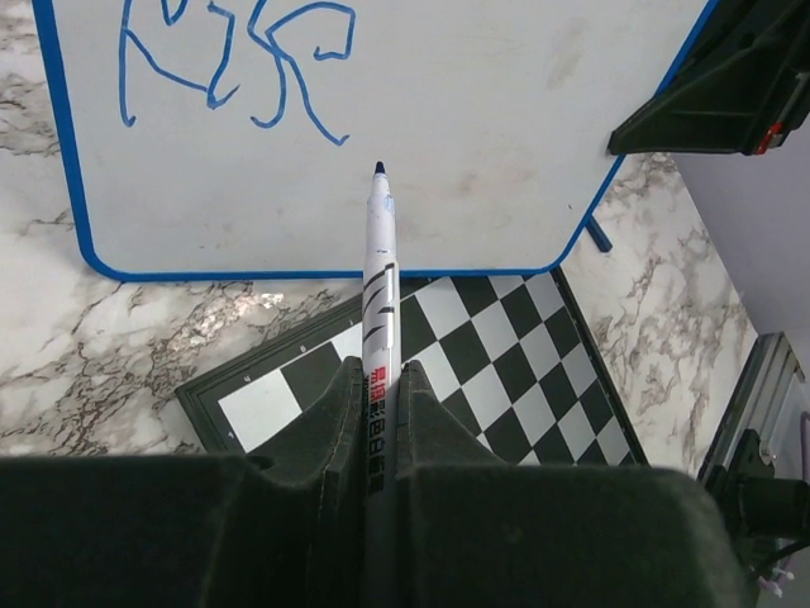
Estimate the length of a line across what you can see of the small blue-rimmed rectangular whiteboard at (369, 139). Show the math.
Real size ≈ 27.7 cm
Endpoints: (61, 139), (606, 139)
Size in pixels = 606 - 61 = 545 px
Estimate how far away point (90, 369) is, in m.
0.236
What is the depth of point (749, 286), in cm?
72.2
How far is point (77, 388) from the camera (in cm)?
23.1
